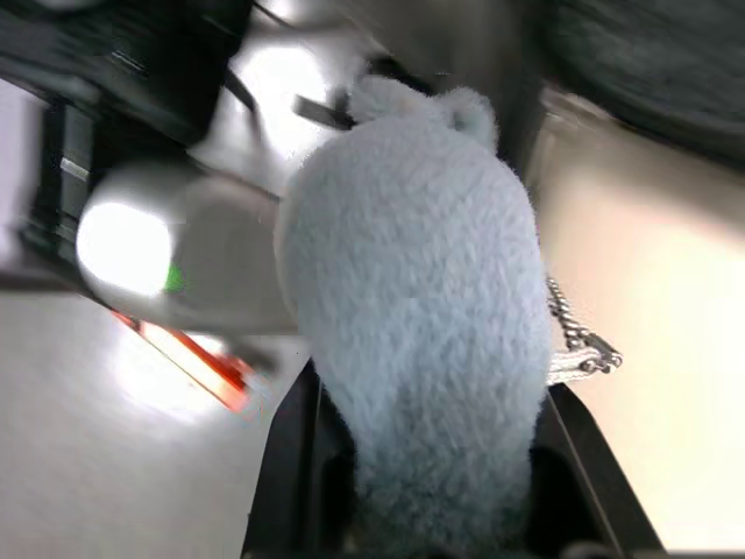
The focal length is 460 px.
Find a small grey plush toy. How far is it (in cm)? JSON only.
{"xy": [412, 278], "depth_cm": 5.9}
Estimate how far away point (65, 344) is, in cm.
83.2
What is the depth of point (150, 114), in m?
0.207
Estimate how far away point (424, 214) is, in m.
0.060
